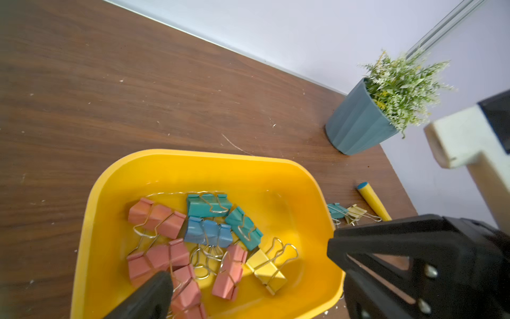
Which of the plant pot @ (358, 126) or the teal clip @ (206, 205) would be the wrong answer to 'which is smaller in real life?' The plant pot.
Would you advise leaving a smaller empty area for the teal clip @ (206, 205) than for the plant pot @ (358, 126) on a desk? Yes.
